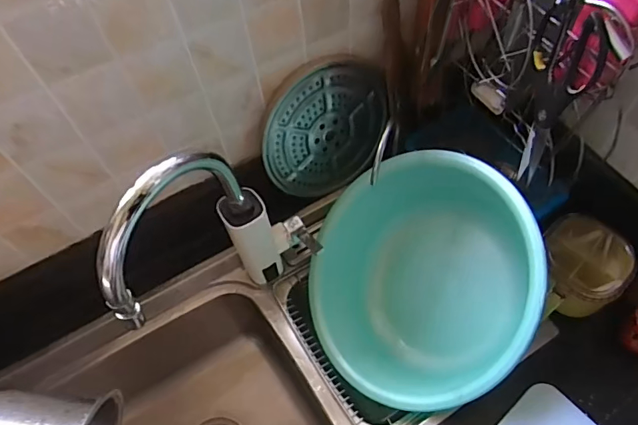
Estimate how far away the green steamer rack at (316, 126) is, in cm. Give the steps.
Opposite edges: (324, 58), (324, 195)
Actual size ≈ 21.8 cm
Size in the image = 195 - 58 = 137 px
Focal length ≈ 460 px
Distance from the camera = focal length · actual size / size in the image = 460 · 21.8 / 137 = 73.2 cm
